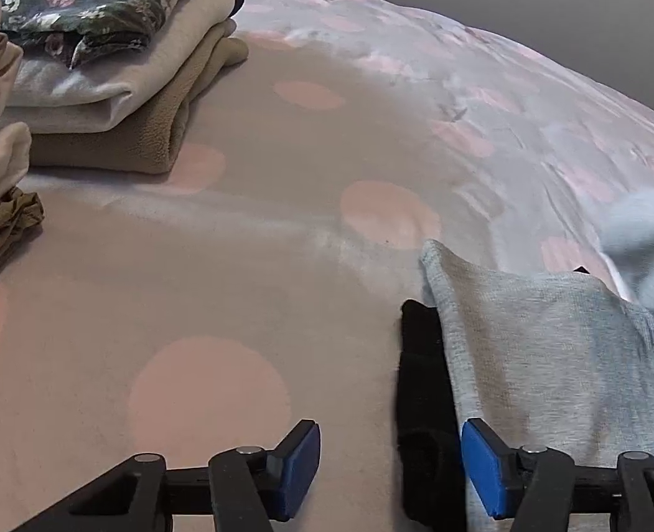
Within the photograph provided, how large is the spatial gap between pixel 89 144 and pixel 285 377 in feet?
0.656

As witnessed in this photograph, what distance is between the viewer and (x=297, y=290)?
24.6 cm

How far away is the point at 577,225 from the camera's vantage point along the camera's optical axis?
367mm

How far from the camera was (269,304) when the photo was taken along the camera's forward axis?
236mm

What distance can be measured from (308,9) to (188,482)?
2.731 ft

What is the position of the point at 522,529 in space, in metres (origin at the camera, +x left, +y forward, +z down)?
(-0.031, 0.061, 0.042)

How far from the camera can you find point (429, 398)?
190 millimetres

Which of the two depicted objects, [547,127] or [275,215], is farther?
[547,127]

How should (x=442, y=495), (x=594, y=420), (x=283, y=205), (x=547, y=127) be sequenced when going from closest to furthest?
(x=442, y=495)
(x=594, y=420)
(x=283, y=205)
(x=547, y=127)

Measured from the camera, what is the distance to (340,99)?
436mm

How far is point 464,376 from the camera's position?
0.643 ft

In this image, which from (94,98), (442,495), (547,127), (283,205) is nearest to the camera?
(442,495)

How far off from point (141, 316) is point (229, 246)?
0.223 ft

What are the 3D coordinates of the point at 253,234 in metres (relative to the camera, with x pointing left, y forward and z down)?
(0.043, 0.271, -0.019)

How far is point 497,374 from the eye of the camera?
21.0 centimetres

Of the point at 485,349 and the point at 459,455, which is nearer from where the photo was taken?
the point at 459,455

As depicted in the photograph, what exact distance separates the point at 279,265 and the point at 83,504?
7.50 inches

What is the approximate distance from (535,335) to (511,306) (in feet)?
0.077

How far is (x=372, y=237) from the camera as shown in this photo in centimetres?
28.9

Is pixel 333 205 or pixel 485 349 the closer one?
pixel 485 349

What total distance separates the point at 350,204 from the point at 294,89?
0.622ft

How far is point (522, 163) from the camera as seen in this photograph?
42.7cm

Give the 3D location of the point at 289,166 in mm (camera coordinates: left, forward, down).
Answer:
(28, 332, -73)
